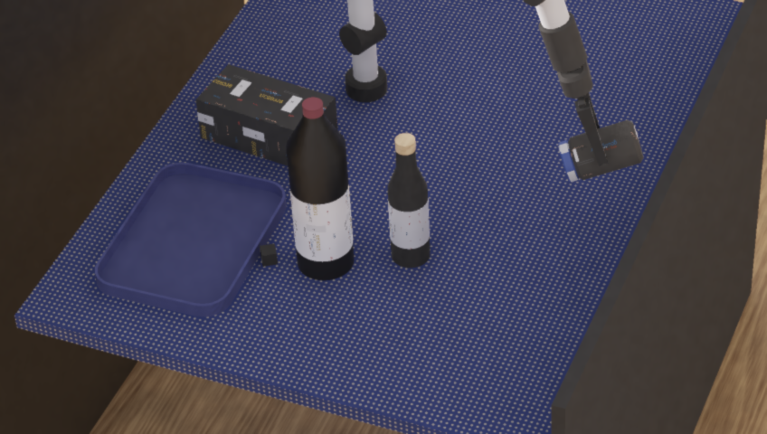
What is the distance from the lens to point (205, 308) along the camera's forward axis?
131.64 inches

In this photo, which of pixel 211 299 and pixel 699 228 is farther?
pixel 699 228

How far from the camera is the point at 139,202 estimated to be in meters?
3.519

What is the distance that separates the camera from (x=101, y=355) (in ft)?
13.451

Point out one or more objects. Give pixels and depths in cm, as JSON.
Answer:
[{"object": "jar", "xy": [614, 147], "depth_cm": 331.2}]

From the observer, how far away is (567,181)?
3546 millimetres

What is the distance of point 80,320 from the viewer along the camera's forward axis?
336.1 cm

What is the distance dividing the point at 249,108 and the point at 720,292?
96.2 centimetres

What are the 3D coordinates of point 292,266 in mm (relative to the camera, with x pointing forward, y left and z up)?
(3428, 139, -76)

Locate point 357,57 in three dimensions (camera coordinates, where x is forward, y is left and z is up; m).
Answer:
(3.668, 0.042, 0.262)

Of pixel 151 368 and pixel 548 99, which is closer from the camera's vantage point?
pixel 548 99

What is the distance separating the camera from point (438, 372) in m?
3.248

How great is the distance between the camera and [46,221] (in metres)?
3.768

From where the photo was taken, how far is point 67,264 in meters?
3.454

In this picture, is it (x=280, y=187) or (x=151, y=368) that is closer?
(x=280, y=187)

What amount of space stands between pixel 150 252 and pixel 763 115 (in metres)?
1.193

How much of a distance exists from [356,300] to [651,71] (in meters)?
0.719

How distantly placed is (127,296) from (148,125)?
74.0cm
